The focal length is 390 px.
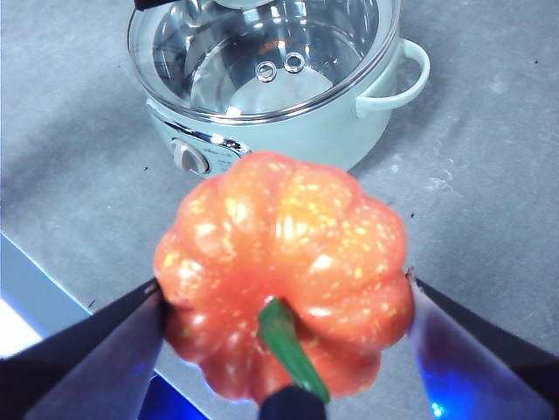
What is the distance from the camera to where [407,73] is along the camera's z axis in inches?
18.39

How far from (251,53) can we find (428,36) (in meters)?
0.22

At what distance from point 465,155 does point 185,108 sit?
28.3 centimetres

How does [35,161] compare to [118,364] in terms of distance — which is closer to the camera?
[118,364]

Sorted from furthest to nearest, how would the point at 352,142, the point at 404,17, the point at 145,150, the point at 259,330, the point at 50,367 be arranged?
the point at 404,17 → the point at 145,150 → the point at 352,142 → the point at 259,330 → the point at 50,367

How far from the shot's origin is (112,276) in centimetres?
40.6

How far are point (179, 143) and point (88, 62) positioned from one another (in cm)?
31.9

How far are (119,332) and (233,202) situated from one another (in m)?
0.04

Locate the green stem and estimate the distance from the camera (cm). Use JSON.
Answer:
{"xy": [287, 349], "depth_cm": 8.6}

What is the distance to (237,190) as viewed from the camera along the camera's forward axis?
0.329 feet

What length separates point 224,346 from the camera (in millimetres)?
84

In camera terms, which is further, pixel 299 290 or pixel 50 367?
pixel 299 290

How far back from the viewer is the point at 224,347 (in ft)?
0.27

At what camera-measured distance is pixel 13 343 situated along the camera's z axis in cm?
40.5

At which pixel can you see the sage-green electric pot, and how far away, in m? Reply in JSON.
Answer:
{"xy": [287, 131], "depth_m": 0.307}

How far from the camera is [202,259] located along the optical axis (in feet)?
0.32

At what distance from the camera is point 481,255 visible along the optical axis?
0.36 metres

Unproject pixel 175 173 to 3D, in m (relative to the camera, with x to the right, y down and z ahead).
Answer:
(-0.127, -0.040, 0.452)

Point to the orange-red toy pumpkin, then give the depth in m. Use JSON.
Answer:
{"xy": [284, 293], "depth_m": 0.101}

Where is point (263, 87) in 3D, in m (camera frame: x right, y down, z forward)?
(-0.027, -0.143, 0.468)
